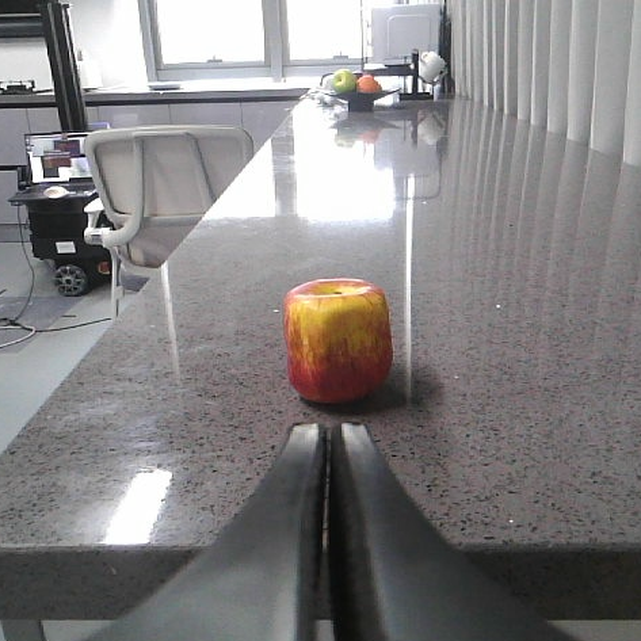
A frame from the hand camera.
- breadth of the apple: 6.1 centimetres
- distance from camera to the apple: 36.7 centimetres
